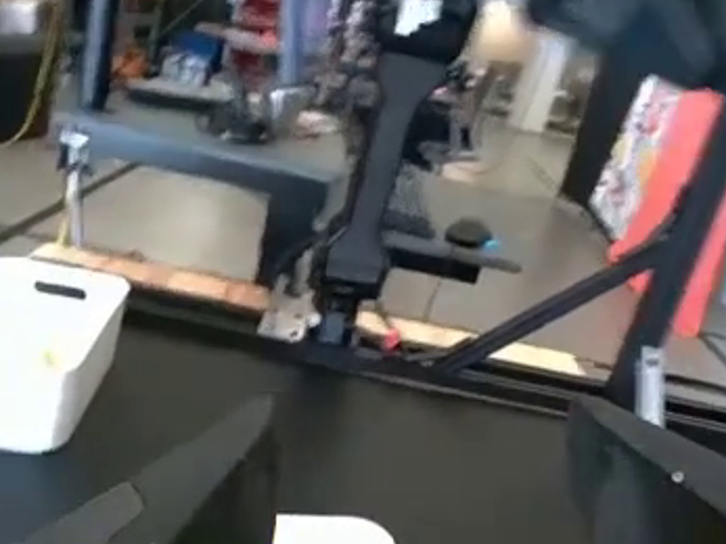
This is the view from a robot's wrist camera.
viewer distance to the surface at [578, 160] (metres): 5.026
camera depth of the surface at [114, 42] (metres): 1.098
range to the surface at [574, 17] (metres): 0.247
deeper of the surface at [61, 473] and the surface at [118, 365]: surface at [118, 365]
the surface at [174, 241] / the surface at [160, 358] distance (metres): 2.615
